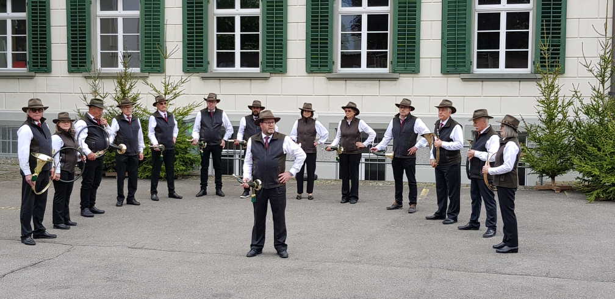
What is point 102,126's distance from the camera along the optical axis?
35.6 ft

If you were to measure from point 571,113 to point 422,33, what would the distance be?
140 inches

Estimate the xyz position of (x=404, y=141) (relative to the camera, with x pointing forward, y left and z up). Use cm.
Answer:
(1115, -156, 12)

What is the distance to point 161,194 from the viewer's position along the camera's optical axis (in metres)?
13.0

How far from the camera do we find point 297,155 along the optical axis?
8.02 m

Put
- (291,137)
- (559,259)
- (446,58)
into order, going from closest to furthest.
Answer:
1. (559,259)
2. (291,137)
3. (446,58)

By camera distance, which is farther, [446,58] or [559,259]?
[446,58]

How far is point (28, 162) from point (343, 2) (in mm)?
9105

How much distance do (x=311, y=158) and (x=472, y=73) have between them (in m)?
4.71

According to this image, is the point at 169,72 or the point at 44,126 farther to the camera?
the point at 169,72

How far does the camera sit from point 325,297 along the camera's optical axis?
20.7 ft

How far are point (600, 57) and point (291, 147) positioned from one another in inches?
340

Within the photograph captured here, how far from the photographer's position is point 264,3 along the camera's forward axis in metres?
15.8

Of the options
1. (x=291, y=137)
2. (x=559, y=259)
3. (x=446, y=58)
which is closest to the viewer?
(x=559, y=259)

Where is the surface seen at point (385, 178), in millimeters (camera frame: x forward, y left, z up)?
(15086, -1690, -630)

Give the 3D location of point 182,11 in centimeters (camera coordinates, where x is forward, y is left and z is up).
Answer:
(1616, 290, 322)

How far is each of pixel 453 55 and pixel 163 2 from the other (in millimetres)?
6806

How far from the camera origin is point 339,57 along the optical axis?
15.8m

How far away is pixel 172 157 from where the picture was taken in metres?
12.6

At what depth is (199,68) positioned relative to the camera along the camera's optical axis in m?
16.2

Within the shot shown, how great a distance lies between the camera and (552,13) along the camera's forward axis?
14.5m

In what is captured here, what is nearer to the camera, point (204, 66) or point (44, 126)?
point (44, 126)

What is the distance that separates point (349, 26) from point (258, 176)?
8588 millimetres
